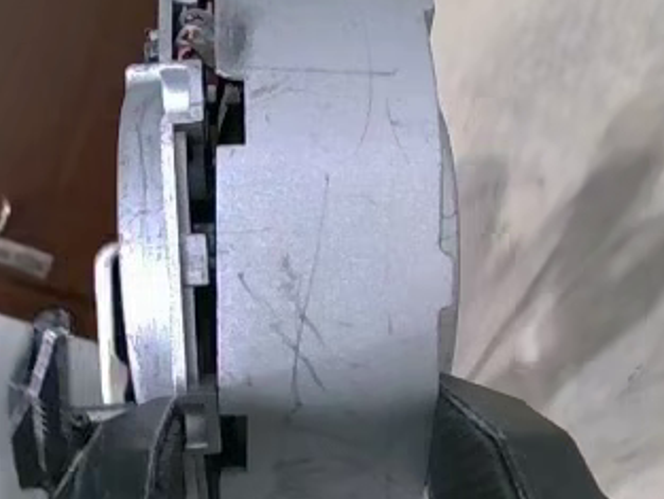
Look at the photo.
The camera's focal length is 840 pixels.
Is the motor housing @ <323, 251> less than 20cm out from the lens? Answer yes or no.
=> Yes
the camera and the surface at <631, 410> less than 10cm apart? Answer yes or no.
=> No
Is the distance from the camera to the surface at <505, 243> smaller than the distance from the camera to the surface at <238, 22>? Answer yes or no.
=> No
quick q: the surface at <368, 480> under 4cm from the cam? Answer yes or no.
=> No
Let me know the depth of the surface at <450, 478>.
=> It's 8.9cm away.
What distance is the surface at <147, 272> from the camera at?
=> That's 9.8cm.
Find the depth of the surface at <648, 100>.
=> Around 29.8cm.
